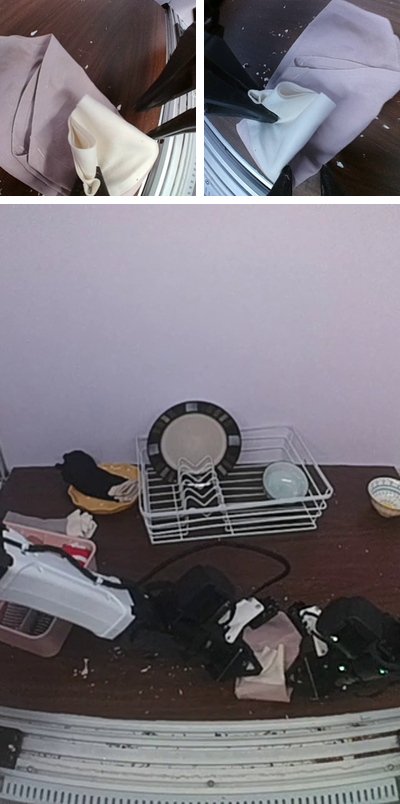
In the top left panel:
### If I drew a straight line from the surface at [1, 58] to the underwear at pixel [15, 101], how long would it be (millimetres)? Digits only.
42

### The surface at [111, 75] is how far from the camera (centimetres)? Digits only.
15

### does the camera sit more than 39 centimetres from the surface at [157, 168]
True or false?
false

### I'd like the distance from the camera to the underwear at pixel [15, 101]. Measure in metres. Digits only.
0.09

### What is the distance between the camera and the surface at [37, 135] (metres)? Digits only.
0.09

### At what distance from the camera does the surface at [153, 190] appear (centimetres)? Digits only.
14

